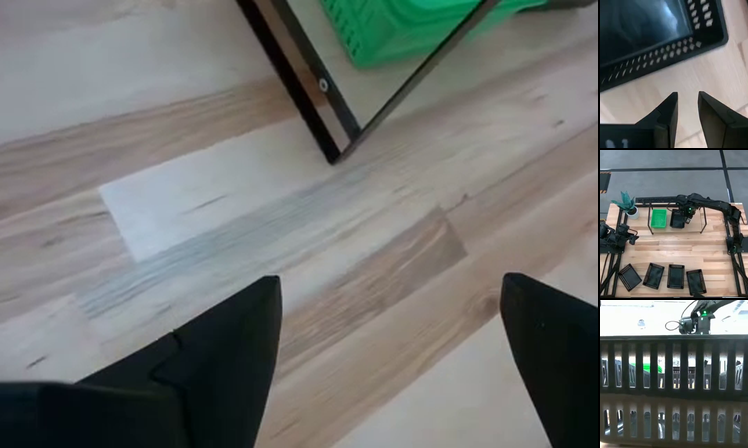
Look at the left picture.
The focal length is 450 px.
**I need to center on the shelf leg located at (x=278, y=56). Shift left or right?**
left

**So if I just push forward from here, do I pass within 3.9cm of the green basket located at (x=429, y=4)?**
No

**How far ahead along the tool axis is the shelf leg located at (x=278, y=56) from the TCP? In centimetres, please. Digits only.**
21.2

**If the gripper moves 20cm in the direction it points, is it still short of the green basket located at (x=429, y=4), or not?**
No

